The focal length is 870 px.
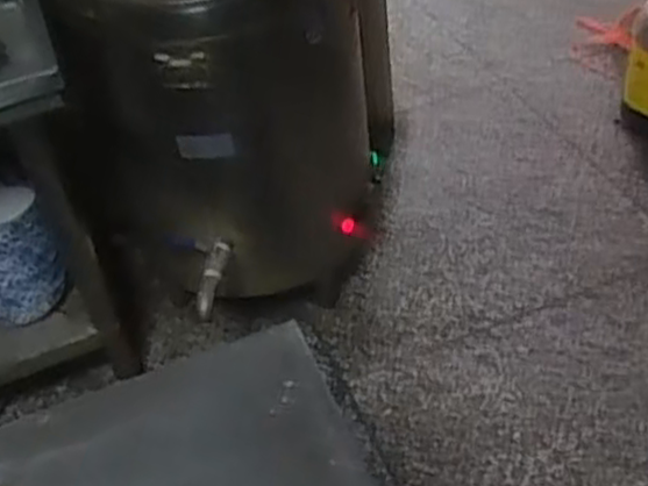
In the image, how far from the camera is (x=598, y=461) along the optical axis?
5.606 feet

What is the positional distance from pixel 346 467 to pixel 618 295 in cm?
143.4

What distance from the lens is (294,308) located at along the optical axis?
2.026 metres

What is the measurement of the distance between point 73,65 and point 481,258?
1.109 m

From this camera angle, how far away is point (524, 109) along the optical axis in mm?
2682

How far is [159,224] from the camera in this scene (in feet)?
5.822

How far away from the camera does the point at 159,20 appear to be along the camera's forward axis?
1.449m

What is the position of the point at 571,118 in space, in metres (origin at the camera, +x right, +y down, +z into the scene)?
(0.759, -0.384, 2.622)

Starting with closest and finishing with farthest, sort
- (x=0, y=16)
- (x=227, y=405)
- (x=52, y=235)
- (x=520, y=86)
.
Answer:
1. (x=227, y=405)
2. (x=0, y=16)
3. (x=52, y=235)
4. (x=520, y=86)

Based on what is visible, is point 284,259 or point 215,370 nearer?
point 215,370

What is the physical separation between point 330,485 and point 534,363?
122.4 centimetres

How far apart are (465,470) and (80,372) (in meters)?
0.878

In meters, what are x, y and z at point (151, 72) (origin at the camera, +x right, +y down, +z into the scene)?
(-0.297, -0.296, 1.492)

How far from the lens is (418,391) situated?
1.857 meters

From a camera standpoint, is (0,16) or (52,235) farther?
(52,235)

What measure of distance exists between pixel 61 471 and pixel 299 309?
1.245 meters

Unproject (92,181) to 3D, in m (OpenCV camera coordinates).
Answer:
(-0.458, -0.123, 1.728)

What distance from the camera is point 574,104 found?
2.697 metres

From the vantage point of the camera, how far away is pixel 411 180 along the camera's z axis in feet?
7.924

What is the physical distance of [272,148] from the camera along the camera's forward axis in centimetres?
168.3

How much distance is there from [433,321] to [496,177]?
596 mm

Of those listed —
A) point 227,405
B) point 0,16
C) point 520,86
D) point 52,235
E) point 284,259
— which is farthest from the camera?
point 520,86

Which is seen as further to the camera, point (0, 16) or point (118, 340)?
point (118, 340)
